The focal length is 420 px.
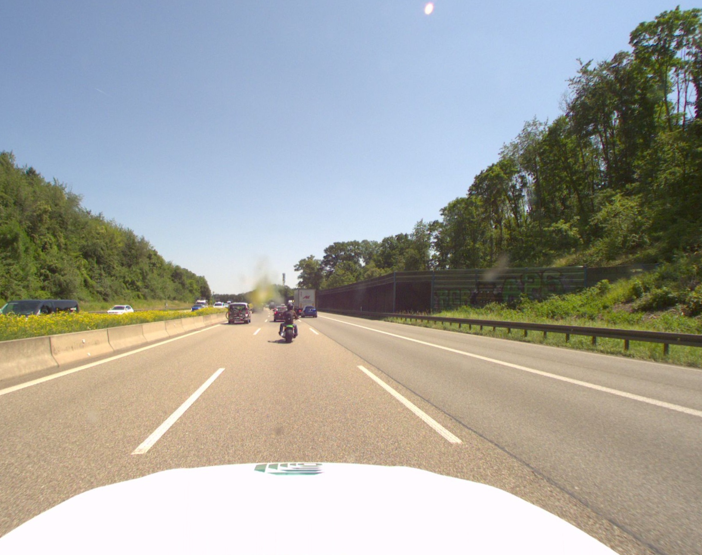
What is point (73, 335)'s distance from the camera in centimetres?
1075

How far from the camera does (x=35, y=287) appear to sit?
165ft

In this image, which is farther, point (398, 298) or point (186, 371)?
point (398, 298)

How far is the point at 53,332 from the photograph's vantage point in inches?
397

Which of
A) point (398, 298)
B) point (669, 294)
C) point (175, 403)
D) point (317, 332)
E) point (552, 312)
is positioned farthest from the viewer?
point (398, 298)

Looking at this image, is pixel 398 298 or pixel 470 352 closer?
pixel 470 352

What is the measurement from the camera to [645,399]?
726cm

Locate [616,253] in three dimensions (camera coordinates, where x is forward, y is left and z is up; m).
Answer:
(41.14, -22.49, 1.88)

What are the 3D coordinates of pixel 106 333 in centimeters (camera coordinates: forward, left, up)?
(1283, 830, -186)

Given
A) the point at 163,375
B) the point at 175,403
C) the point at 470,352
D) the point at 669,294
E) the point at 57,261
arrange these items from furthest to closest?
the point at 57,261, the point at 669,294, the point at 470,352, the point at 163,375, the point at 175,403

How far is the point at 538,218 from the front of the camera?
3014 inches

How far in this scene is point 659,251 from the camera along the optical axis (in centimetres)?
3558

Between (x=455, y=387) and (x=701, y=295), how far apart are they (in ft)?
70.9

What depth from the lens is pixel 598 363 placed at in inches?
454

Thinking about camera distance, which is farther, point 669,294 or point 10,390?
point 669,294

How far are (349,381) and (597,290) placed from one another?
2976cm

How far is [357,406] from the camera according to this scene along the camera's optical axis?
6254 mm

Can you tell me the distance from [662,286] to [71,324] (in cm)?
3092

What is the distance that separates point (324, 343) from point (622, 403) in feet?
36.7

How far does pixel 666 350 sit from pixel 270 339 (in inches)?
529

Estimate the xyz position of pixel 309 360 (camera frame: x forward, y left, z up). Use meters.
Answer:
(11.34, 1.24, -2.27)

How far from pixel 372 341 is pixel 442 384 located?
9.58m

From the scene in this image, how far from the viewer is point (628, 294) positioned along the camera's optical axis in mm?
30419
